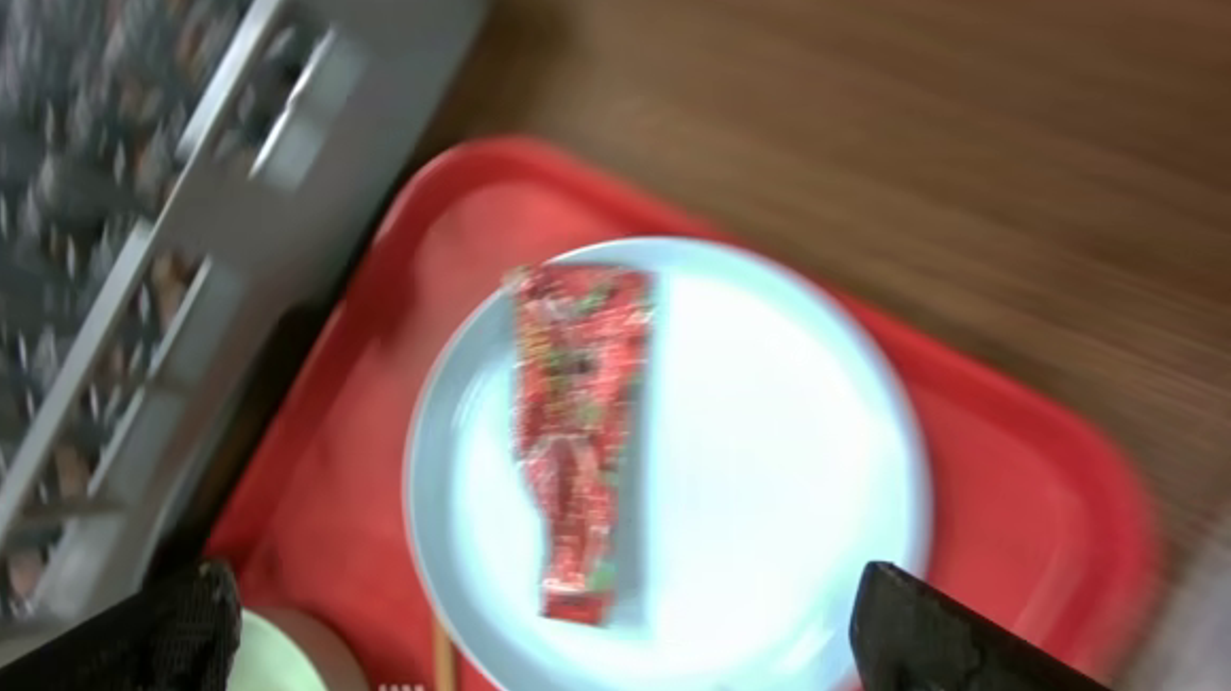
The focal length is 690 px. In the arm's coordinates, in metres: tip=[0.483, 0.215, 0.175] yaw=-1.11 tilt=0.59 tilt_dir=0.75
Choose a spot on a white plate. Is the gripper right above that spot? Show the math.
White plate: at (764, 470)
Where the gripper would land: (633, 490)
Offset right in the picture ≈ 0.049 m
Offset up in the picture ≈ 0.008 m
Picture right, in the arm's axes = (cos(yaw), sin(yaw)) = (cos(-1.11), sin(-1.11)) = (0.445, -0.896)
Picture up, in the arm's axes = (-sin(yaw), cos(yaw)) = (0.896, 0.445)
Move = offset right × picture right + offset up × picture up = 0.049 × (0.445, -0.896) + 0.008 × (0.896, 0.445) = (0.029, -0.040) m
Target = tip + move = (0.483, 0.215) + (0.029, -0.040) = (0.512, 0.175) m
Distance to move = √(0.029² + (-0.040)²) = 0.049 m
Lined up (within 0.02 m)? 0.049 ≥ 0.02, so no
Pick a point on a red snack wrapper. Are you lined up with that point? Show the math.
Red snack wrapper: at (583, 439)
Where the gripper would land: (633, 490)
Offset right in the picture ≈ -0.018 m
Offset up in the picture ≈ 0.020 m
Picture right, in the arm's axes = (cos(yaw), sin(yaw)) = (cos(-1.11), sin(-1.11)) = (0.445, -0.896)
Picture up, in the arm's axes = (-sin(yaw), cos(yaw)) = (0.896, 0.445)
Move = offset right × picture right + offset up × picture up = -0.018 × (0.445, -0.896) + 0.020 × (0.896, 0.445) = (0.010, 0.025) m
Target = tip + move = (0.483, 0.215) + (0.010, 0.025) = (0.493, 0.240) m
Distance to move = √(0.010² + 0.025²) = 0.027 m
Lined up (within 0.02 m)? 0.027 ≥ 0.02, so no
